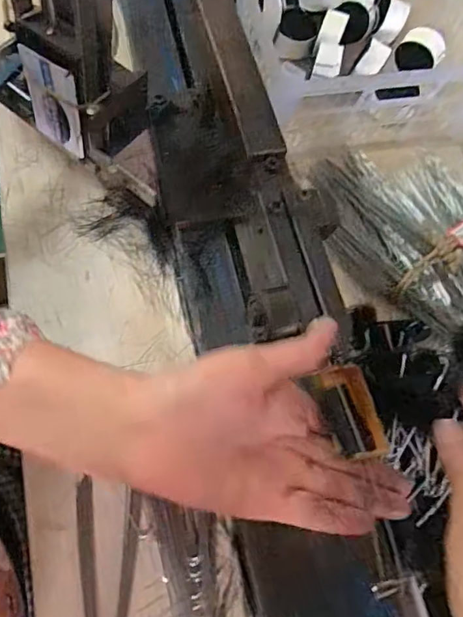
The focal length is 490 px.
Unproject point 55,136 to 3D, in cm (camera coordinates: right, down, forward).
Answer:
(-15.0, -14.6, 39.1)

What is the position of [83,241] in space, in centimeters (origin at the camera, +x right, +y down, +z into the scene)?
(-14.7, -6.6, 46.3)

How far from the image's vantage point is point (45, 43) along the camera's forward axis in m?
0.32

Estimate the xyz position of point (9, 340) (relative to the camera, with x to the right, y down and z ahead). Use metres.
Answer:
(-0.136, 0.019, 0.284)

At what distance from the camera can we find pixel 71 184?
0.48 metres

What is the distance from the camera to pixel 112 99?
37.0cm

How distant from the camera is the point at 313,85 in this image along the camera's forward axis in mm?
443

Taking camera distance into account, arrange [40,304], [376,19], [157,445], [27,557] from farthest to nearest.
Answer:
[376,19] > [40,304] > [27,557] > [157,445]

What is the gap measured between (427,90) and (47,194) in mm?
390

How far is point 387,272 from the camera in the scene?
0.49 meters

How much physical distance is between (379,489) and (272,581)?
0.16m

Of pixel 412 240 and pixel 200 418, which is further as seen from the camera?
pixel 412 240

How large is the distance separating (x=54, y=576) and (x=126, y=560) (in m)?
0.06

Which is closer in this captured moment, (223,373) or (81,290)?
(223,373)

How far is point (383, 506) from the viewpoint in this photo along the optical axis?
290 mm

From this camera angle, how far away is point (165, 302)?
45.9 centimetres

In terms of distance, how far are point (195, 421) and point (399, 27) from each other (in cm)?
55.0

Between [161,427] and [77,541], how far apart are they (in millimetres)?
200

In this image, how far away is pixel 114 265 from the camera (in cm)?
46.0

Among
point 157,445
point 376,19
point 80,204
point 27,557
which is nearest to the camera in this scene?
point 157,445

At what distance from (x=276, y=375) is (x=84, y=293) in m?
0.25

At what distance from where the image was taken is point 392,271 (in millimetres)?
490
